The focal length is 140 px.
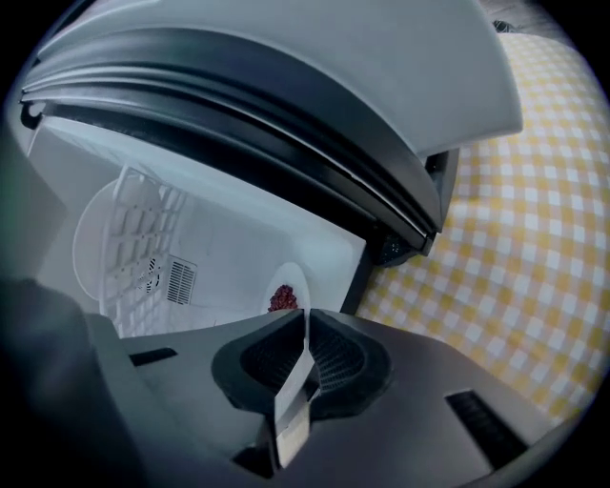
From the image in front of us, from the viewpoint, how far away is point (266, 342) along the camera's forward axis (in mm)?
62

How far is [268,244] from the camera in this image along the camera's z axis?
285mm

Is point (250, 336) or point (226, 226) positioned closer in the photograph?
point (250, 336)

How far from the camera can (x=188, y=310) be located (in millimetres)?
240

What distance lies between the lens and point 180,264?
23.2cm

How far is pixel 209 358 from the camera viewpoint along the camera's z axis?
39mm

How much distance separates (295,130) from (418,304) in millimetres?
148

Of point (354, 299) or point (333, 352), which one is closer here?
point (333, 352)

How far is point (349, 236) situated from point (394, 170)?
0.065 meters

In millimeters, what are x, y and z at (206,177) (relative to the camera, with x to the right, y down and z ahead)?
(-62, -39, 74)

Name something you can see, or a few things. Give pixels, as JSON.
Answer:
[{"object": "yellow chequered cloth", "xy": [534, 238]}, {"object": "plate", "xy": [290, 274]}]

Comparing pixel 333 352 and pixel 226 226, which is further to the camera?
pixel 226 226

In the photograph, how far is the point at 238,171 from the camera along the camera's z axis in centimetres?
7.1

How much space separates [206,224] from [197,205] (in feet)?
0.132

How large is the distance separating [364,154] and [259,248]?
26.6cm

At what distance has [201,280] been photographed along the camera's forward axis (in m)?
0.250

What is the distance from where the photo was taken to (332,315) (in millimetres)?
94

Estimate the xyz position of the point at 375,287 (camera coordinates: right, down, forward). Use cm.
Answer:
(7.5, 5.1, 14.6)
